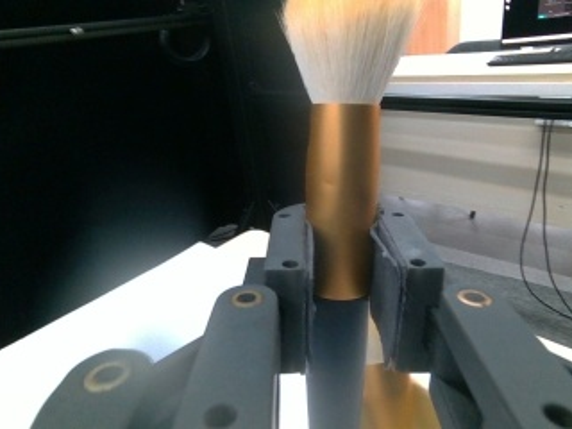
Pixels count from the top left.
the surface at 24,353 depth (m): 0.4
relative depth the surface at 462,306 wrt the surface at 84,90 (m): -1.0
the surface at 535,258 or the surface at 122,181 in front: surface at 122,181
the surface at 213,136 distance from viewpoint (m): 1.4
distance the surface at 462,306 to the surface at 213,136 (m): 1.4
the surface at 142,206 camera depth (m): 1.3
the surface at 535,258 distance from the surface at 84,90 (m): 1.6
